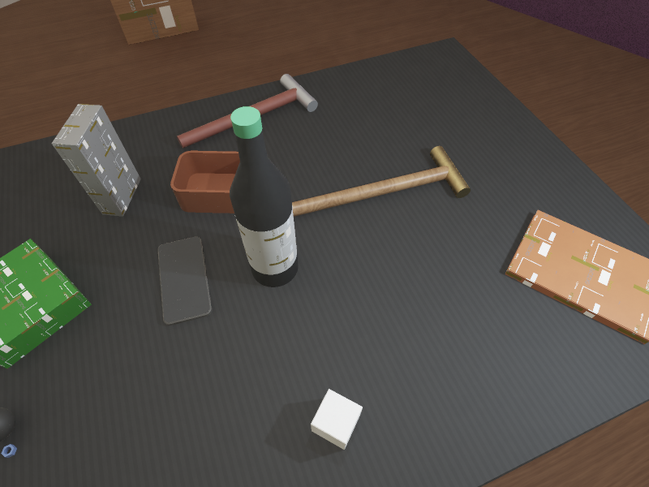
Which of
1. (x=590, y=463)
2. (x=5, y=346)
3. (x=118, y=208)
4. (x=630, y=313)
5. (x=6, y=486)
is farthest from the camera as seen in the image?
(x=590, y=463)

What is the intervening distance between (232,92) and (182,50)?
1.46 metres

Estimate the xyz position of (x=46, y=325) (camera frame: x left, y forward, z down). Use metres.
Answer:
(0.395, 0.598, 0.117)

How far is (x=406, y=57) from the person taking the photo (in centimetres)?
100.2

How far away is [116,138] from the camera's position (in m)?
0.69

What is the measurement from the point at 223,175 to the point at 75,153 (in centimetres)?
24.5

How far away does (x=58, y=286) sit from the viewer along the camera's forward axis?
0.61 meters

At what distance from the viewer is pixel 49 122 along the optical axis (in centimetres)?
183.5

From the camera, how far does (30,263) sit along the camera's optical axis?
2.072 ft

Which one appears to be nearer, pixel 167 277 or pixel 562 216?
pixel 167 277

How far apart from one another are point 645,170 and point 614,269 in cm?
134.7

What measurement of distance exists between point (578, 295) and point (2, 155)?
41.74 inches

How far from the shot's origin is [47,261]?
0.63m

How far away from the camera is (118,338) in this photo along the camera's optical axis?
61.3 centimetres

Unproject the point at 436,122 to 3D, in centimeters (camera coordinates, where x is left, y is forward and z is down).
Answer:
(-23.2, 87.3, -25.2)

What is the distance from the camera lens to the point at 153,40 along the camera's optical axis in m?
2.19

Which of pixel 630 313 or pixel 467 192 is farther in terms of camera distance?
pixel 467 192
